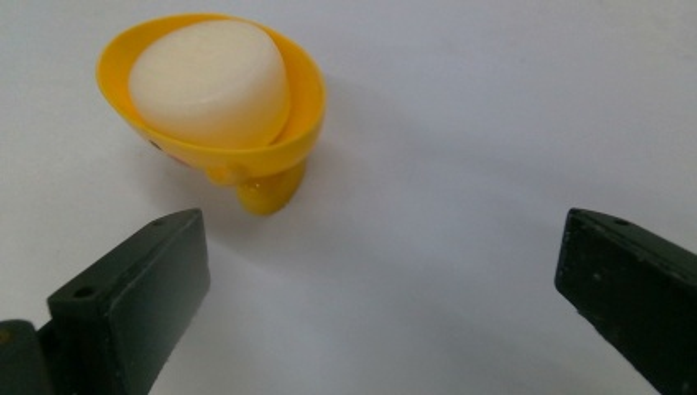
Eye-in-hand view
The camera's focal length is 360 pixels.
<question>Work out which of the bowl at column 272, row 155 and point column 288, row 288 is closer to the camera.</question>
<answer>That would be the bowl at column 272, row 155.</answer>
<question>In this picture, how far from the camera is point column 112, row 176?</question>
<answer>It's roughly 20 centimetres from the lens.</answer>
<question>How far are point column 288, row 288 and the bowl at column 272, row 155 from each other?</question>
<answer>Around 6 centimetres.</answer>
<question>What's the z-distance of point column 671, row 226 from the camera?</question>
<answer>Point column 671, row 226 sits about 16 centimetres away.</answer>
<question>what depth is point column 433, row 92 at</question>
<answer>It's roughly 21 centimetres from the lens.</answer>
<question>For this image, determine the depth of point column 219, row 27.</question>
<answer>I'd estimate 16 centimetres.</answer>
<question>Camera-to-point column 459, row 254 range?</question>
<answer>Close to 16 centimetres.</answer>
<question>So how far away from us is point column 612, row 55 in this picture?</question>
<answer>22 centimetres from the camera.</answer>
